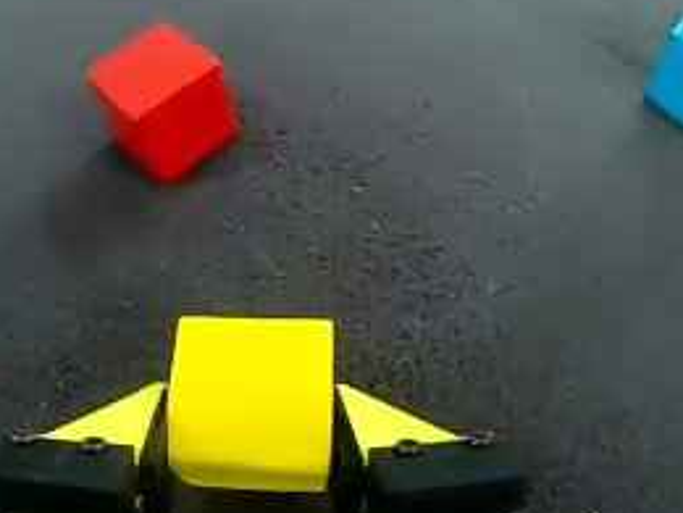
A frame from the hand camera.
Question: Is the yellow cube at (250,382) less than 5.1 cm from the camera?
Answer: No.

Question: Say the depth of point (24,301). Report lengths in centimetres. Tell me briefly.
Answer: Point (24,301) is at a depth of 14.0 cm.

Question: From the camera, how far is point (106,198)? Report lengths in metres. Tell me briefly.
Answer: The estimated depth of point (106,198) from the camera is 0.158 m.

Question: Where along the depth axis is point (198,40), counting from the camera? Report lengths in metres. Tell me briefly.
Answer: Point (198,40) is at a depth of 0.192 m.

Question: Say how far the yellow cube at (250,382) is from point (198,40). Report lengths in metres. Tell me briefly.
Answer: The direct distance between the yellow cube at (250,382) and point (198,40) works out to 0.143 m.

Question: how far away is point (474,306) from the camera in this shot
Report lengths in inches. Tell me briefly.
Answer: Point (474,306) lies at roughly 5.5 in from the camera.

